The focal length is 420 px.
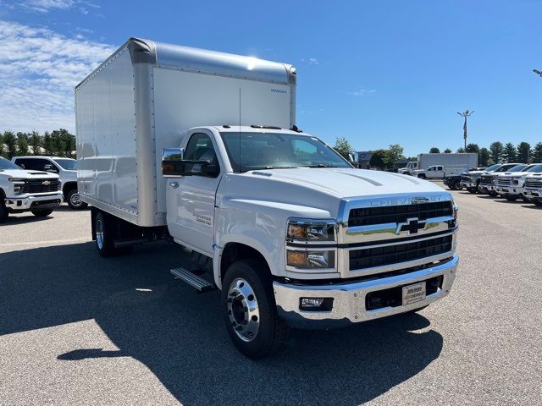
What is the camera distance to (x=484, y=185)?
23.9 meters

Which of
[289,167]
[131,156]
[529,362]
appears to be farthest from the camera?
[131,156]

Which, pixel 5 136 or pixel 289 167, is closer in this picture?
pixel 289 167

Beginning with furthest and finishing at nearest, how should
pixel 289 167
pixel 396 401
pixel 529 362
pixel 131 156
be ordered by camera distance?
pixel 131 156 > pixel 289 167 > pixel 529 362 > pixel 396 401

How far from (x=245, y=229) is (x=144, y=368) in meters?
1.46

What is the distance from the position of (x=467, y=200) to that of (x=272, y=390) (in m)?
20.3

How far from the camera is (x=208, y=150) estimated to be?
483 cm

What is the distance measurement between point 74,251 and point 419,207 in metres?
7.16

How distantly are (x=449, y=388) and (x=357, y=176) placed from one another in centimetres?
192

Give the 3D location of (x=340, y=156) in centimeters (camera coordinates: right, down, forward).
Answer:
(90, -61, 545)

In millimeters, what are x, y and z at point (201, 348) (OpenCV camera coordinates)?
(-648, 1371, 3938)

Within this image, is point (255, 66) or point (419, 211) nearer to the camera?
point (419, 211)

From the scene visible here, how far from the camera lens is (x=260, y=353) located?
11.7ft

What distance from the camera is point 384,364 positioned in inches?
143

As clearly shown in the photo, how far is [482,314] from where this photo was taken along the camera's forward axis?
4766 mm

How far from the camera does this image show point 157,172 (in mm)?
5465

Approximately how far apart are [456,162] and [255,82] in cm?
4454

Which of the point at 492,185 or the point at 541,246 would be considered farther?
the point at 492,185

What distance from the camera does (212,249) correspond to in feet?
14.4

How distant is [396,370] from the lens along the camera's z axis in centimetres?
352

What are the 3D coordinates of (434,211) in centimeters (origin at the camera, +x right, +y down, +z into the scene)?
(144, 7, 371)

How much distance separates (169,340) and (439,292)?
260 centimetres

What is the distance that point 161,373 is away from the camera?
3486mm
